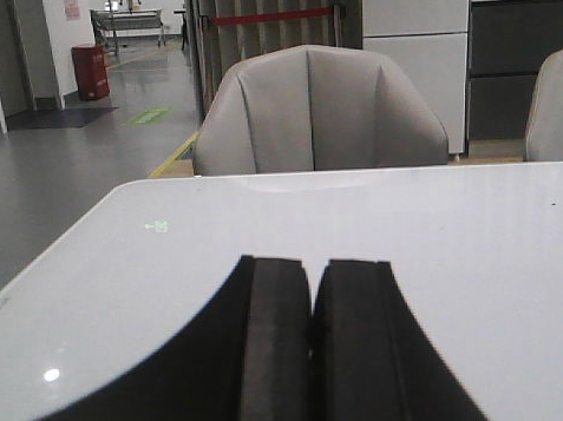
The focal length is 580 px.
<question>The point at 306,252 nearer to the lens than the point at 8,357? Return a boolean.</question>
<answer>false</answer>
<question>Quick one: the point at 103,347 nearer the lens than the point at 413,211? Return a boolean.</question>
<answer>true</answer>
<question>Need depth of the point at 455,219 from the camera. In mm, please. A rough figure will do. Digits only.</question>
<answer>700</answer>
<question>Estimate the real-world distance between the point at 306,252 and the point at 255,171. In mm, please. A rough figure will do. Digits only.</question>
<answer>528</answer>
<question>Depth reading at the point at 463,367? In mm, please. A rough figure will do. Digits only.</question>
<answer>440</answer>
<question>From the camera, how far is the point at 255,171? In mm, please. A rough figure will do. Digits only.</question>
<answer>1155</answer>
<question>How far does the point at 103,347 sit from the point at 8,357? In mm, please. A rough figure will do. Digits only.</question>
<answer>77</answer>
